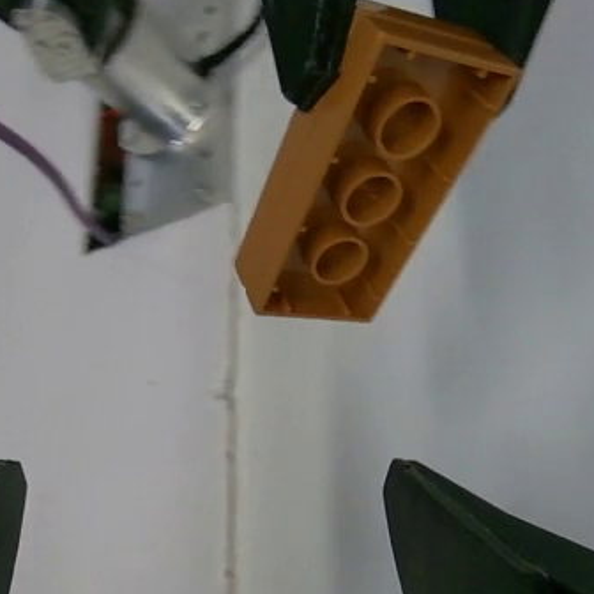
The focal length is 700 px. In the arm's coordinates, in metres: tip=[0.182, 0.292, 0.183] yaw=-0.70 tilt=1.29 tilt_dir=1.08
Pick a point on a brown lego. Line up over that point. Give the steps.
Brown lego: pixel (366, 165)
Going straight down, the gripper lands at: (467, 562)
Error right in the image ≈ 0.047 m (measured in the arm's xy plane; from this camera angle, the point appears left of the landing spot)
Error up in the image ≈ 0.054 m
Image right, in the arm's axes = (cos(yaw), sin(yaw)) = (cos(-0.70), sin(-0.70)) = (0.765, -0.644)
Image up, in the arm's axes = (-sin(yaw), cos(yaw)) = (0.644, 0.765)
Move = error right · image right + error up · image up = 0.047 · (0.765, -0.644) + 0.054 · (0.644, 0.765) = (0.071, 0.011) m
New position = tip + move = (0.182, 0.292) + (0.071, 0.011) = (0.253, 0.303) m
Distance to move = √(0.071² + 0.011²) = 0.072 m
Lined up to begin with (within 0.02 m)? 0.072 ≥ 0.02, so no
